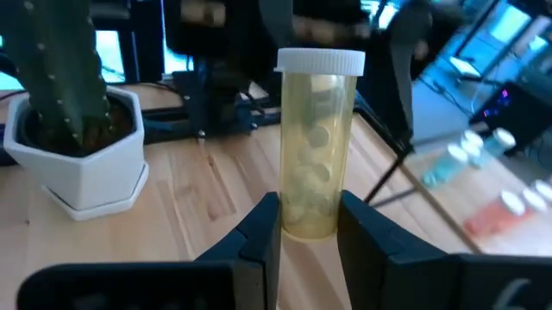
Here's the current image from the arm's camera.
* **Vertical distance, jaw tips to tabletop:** 12.0 inches
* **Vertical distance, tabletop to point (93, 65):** 8.8 inches
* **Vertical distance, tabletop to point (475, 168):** 5.7 inches
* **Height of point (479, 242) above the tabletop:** 5.7 inches
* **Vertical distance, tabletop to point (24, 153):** 5.3 inches
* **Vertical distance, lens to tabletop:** 15.5 inches
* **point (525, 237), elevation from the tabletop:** 5.7 inches
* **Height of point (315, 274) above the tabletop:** 0.0 inches
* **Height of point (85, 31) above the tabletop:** 10.2 inches
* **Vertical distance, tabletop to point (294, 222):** 12.2 inches
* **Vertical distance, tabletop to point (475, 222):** 6.1 inches
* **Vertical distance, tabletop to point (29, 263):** 0.0 inches
